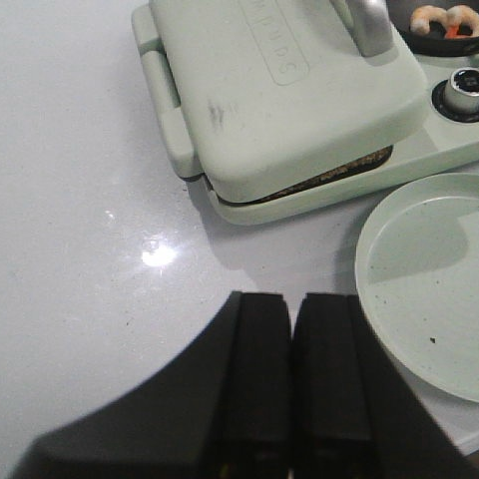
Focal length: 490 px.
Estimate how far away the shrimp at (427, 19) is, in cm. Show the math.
True size ≈ 3.4 cm
Edges: (410, 19), (446, 19)
Apparent size = 446 - 410 = 36 px
Depth = focal length * true size / apparent size = 490 * 3.4 / 36 = 46.3 cm
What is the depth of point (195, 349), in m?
0.090
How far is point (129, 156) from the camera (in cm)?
45.1
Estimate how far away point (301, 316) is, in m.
0.107
